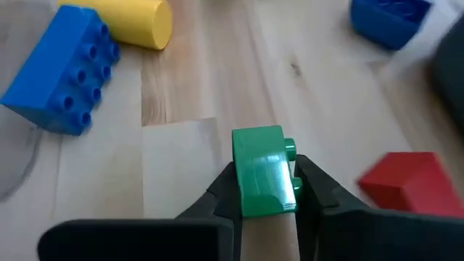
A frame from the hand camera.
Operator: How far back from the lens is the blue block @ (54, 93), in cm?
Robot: 10.4
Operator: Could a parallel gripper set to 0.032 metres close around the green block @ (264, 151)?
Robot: Yes.
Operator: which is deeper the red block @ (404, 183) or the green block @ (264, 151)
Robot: red block
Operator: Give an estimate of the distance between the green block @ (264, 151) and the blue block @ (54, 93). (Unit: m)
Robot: 0.097
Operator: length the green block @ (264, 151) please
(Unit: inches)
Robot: 1.2
